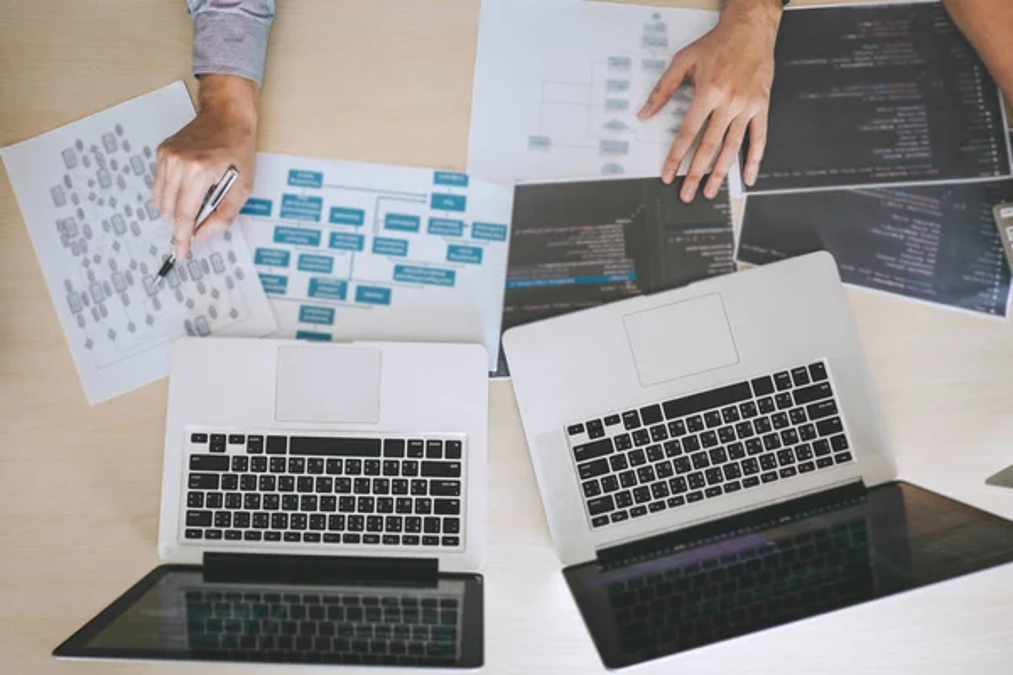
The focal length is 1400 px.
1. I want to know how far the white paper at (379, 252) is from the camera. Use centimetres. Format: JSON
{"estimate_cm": 142.7}
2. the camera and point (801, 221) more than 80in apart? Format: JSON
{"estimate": false}
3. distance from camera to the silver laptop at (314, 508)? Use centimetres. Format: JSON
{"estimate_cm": 136.2}
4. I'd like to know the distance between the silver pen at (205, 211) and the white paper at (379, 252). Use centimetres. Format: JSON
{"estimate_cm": 17.7}
